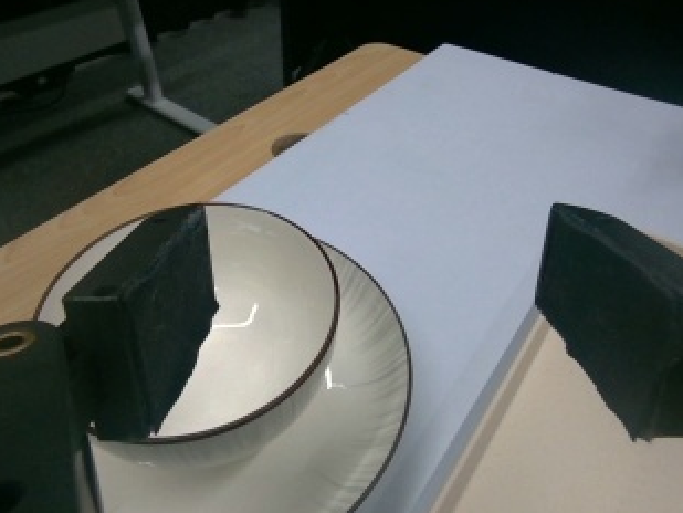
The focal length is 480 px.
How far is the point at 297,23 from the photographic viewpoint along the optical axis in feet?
4.440

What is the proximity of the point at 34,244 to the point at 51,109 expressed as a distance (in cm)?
176.8

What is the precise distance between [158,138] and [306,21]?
68.5 centimetres

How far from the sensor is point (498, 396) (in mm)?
220

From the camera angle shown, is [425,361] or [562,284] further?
[425,361]

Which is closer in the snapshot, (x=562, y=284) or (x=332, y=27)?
(x=562, y=284)

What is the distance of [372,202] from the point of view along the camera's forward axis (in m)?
0.344

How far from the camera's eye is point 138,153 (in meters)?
1.589

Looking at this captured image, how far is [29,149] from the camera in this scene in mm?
1594

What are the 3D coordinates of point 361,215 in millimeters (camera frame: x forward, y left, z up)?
(333, -14, 28)

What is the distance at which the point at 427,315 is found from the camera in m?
0.272

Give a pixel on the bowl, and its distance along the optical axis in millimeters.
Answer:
[250, 310], 240 millimeters

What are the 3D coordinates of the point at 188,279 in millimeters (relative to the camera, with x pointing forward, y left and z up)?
(91, 29, -4)

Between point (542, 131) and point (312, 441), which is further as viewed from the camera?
point (542, 131)

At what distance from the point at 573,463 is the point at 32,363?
8.76 inches

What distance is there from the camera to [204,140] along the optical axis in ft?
1.420

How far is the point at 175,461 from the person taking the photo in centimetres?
15.4

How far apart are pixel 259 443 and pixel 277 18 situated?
2.601m
